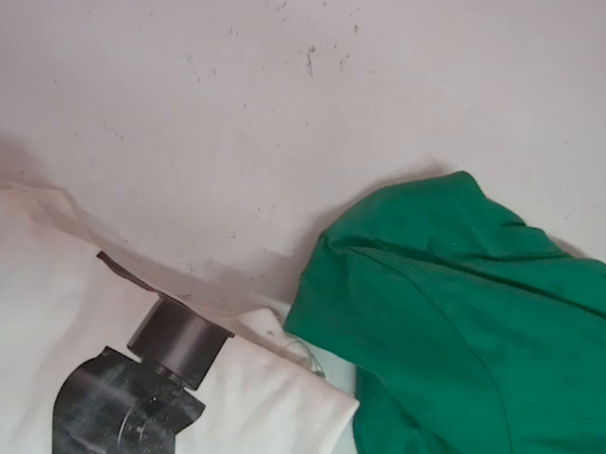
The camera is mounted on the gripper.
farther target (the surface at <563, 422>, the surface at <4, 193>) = The surface at <563, 422>
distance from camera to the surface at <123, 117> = 31 cm
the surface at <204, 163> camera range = 32 cm
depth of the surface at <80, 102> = 30 cm
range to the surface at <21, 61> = 30 cm
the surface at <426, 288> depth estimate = 30 cm
